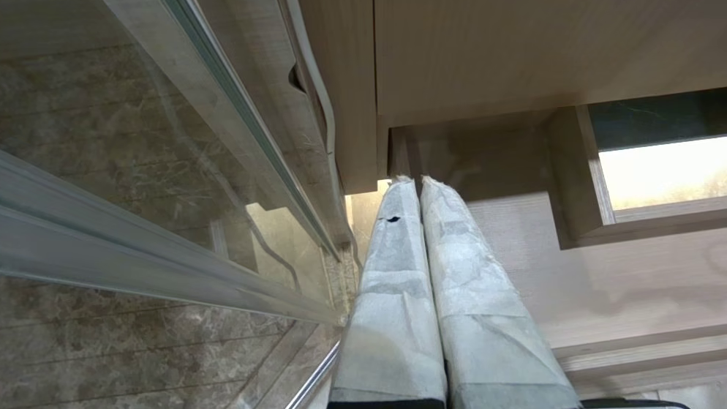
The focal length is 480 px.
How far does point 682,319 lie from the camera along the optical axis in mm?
712

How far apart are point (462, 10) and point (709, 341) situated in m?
0.539

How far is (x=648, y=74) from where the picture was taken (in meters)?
0.533

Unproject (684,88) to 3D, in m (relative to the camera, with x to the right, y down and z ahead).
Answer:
(0.399, -0.144, 0.586)

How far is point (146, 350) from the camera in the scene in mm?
917

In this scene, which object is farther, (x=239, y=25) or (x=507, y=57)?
(x=507, y=57)

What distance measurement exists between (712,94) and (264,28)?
33.40 inches

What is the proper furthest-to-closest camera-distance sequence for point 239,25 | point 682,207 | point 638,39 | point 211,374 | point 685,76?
point 211,374 → point 682,207 → point 685,76 → point 638,39 → point 239,25

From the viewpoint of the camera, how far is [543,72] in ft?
1.624

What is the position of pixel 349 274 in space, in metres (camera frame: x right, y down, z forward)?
(-0.028, 0.133, 0.907)

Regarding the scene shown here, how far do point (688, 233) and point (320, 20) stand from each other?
2.271 ft

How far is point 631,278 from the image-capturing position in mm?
725

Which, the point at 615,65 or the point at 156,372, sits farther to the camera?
the point at 156,372

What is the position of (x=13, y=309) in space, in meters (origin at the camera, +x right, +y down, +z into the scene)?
(-0.688, 0.208, 0.944)

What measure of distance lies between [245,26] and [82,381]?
0.888 metres

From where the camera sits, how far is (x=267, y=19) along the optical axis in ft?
0.936

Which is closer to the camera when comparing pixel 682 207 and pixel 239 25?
pixel 239 25

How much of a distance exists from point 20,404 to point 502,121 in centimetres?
100.7

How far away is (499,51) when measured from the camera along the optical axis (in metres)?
0.443

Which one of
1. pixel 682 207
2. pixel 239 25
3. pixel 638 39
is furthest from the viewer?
pixel 682 207

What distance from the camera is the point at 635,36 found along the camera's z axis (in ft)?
1.466

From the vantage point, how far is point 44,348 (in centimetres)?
92.1

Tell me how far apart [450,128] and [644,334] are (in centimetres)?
42.9
